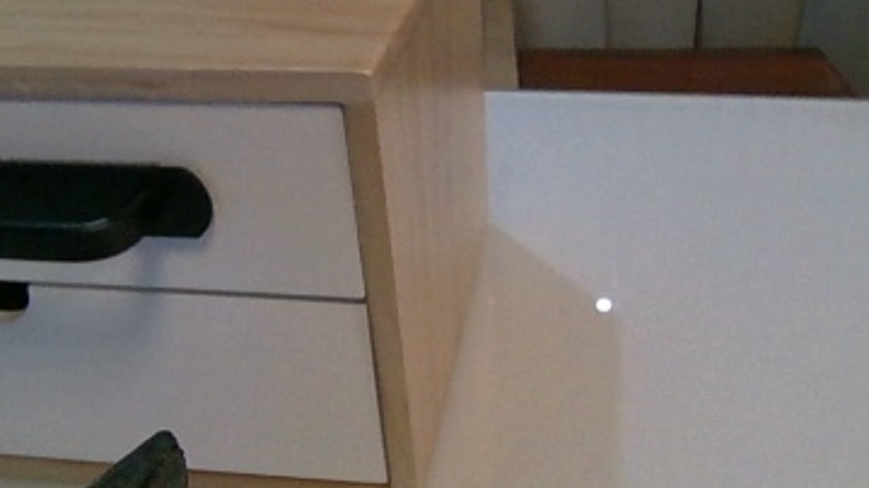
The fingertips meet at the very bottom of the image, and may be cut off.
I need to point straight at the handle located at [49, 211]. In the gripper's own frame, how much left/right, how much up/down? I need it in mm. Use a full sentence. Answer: In gripper coordinates, pointing the fingers straight at the handle located at [49, 211] calls for a shift of 168 millimetres left and 84 millimetres down.
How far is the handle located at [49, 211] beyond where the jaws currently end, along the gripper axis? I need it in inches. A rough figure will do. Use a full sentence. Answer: The fingertips would draw even with the handle located at [49, 211] after a forward move of 9 inches.
